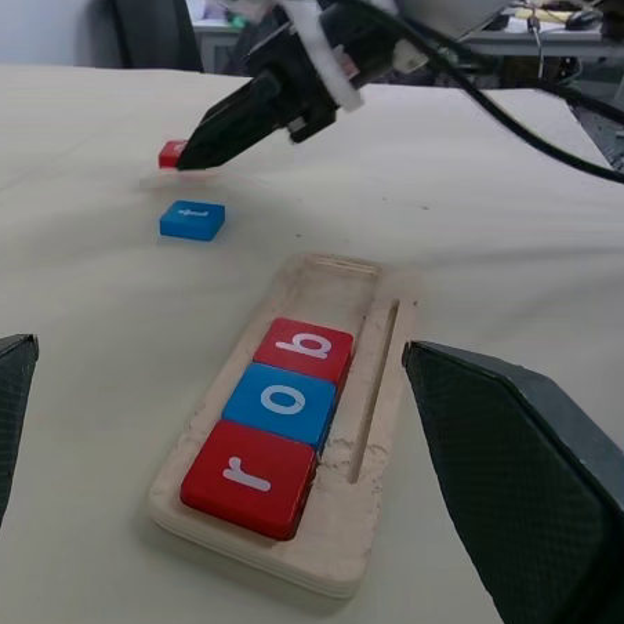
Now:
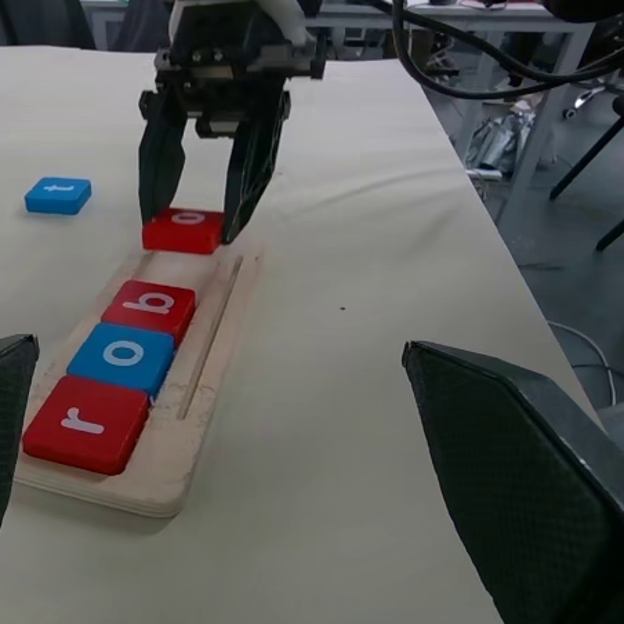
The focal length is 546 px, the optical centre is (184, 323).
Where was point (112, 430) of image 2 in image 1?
[279, 487]
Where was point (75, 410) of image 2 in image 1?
[236, 460]
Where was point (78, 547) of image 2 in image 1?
[247, 622]
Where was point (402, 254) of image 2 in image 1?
[579, 307]
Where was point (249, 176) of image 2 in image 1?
moved
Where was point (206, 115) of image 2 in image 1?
moved
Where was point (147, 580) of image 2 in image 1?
out of view
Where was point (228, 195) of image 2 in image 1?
moved
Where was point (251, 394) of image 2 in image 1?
[426, 459]
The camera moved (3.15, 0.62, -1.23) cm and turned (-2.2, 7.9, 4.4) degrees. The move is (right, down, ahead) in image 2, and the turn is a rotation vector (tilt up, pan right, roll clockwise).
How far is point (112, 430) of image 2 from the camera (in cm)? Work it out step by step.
Same point in image 1: (279, 487)
Lens distortion: small
With the camera's turn undone = (279, 487) rotated by (2.2, -7.9, -4.4) degrees = (213, 457)
Shift in x = 213 - 112 = 101 px
Pixels from centre = 213 - 184 = 29 px
Depth = (focal length * move right - pixels from centre * move ahead) / shift = (546 * 3.15 - 29 * (-1.23)) / 101 = (1719.9 - (-35.67)) / 101 = 1755.57 / 101 = 17.4 cm
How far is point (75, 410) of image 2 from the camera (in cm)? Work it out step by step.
Same point in image 1: (236, 460)
Lens distortion: small
With the camera's turn undone = (236, 460) rotated by (2.2, -7.9, -4.4) degrees = (170, 436)
Shift in x = 170 - 75 = 95 px
Pixels from centre = 170 - 184 = -14 px
Depth = (focal length * move right - pixels from centre * move ahead) / shift = (546 * 3.15 - (-14) * (-1.23)) / 95 = (1719.9 - 17.22) / 95 = 1702.68 / 95 = 17.9 cm
